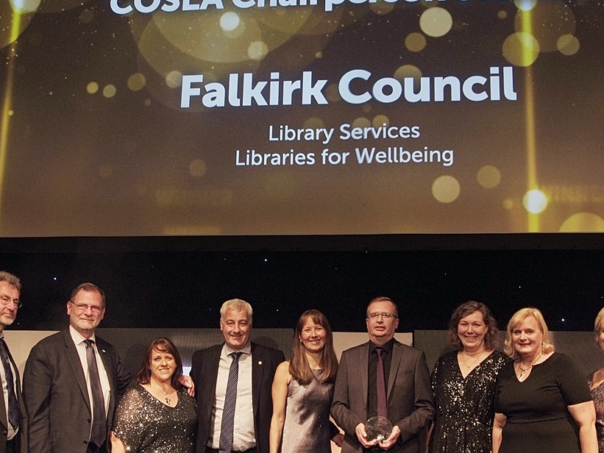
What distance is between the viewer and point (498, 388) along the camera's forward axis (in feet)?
10.9

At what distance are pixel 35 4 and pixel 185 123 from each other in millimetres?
1236

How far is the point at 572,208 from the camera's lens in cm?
393

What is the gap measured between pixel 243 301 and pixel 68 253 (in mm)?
1510

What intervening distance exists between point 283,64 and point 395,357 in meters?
1.75

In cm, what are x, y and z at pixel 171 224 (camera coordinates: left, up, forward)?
(69, 1, 416)

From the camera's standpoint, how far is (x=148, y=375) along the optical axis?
3.55m

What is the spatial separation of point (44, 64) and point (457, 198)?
8.01 feet

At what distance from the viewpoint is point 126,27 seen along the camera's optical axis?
14.7 feet

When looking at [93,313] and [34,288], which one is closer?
[93,313]

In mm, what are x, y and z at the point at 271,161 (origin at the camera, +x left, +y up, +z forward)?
(161, 348, 4189)

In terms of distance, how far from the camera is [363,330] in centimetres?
454

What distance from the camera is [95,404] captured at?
359 cm

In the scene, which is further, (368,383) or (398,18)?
(398,18)

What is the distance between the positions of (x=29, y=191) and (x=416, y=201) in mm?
2099

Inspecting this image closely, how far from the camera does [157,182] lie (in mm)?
4216

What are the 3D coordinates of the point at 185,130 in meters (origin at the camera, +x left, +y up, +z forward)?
(0.63, 0.52, 4.26)

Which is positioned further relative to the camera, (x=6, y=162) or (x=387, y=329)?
(x=6, y=162)

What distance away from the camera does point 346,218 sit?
4076 millimetres

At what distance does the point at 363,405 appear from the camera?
3.49 metres

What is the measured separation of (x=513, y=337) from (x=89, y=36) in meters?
2.89
